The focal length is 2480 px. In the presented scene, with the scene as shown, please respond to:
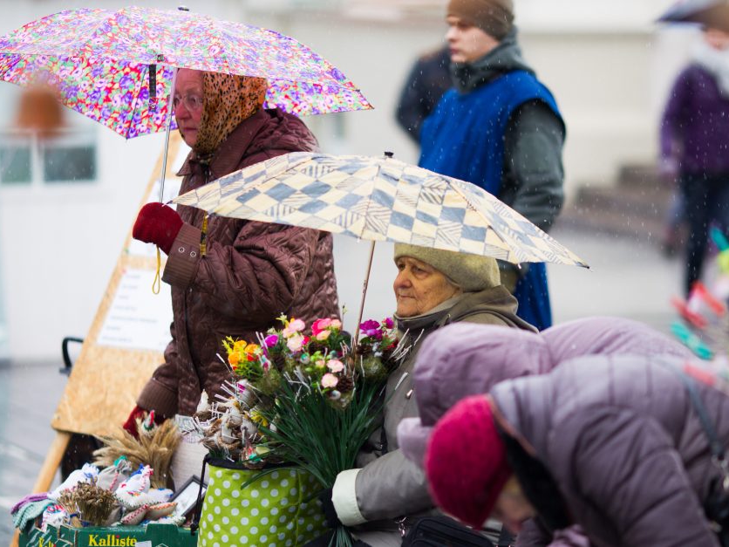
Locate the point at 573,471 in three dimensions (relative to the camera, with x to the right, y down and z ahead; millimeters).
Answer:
(391, 370, 4643)

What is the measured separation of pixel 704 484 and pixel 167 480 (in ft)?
14.1

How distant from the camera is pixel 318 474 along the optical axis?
7106 millimetres

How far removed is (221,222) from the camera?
27.2 feet

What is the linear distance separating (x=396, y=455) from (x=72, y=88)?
2982 mm

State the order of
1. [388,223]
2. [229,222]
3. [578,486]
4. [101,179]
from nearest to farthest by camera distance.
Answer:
[578,486], [388,223], [229,222], [101,179]

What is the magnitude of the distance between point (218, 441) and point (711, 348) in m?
3.07

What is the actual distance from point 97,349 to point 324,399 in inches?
151

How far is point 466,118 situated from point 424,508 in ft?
10.7

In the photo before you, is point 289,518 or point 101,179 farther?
point 101,179

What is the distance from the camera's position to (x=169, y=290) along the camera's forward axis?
35.6ft

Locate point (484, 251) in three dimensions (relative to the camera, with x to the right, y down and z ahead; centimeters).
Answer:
(31, -6, 642)

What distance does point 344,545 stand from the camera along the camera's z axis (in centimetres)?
703

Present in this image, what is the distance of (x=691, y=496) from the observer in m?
4.62

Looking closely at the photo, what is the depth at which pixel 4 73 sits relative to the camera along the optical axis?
8.82 meters

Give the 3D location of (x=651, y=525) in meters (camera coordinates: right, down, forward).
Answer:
(0.53, 0.47, 4.60)

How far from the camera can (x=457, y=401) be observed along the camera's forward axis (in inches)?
216

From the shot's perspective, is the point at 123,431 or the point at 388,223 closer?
the point at 388,223

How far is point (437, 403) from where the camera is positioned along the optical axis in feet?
18.3

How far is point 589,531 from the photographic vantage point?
4.89 m

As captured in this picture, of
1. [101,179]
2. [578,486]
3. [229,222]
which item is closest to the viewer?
[578,486]

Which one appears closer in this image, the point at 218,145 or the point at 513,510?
the point at 513,510

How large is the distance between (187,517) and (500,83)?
2.48m
